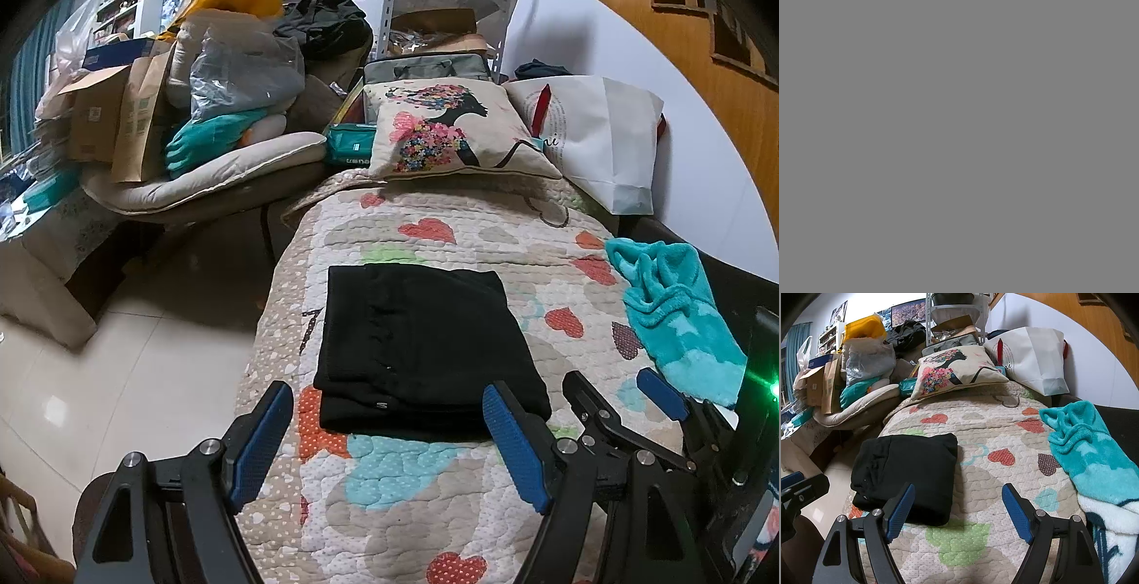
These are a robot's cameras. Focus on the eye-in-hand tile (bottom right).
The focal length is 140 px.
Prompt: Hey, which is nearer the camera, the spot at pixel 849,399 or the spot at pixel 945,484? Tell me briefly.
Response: The spot at pixel 945,484 is the nearer one.

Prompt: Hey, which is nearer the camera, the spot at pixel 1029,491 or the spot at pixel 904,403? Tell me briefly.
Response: The spot at pixel 1029,491 is the nearer one.

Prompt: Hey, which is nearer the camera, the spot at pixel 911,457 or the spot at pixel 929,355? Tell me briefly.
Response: The spot at pixel 911,457 is the nearer one.

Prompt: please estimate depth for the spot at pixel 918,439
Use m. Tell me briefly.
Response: The depth is 0.264 m.

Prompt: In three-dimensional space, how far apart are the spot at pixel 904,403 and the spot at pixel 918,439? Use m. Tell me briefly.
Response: It comes to 0.382 m.

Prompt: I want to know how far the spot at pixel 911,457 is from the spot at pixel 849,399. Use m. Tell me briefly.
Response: Close to 0.597 m.

